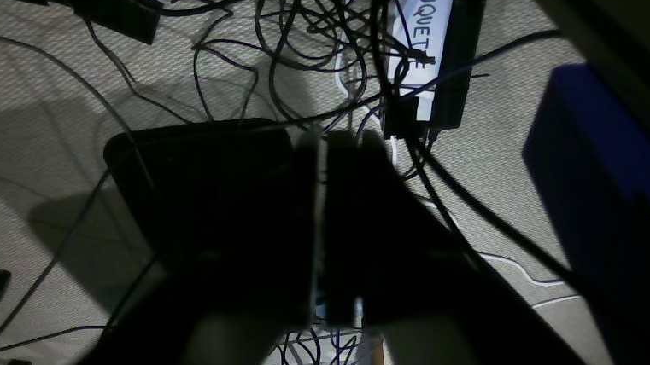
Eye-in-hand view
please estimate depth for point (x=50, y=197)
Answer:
982 mm
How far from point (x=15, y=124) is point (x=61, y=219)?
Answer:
239 mm
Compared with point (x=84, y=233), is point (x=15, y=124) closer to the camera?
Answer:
Yes
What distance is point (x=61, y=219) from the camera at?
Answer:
1019 mm
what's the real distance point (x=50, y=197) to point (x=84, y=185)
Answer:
85 mm
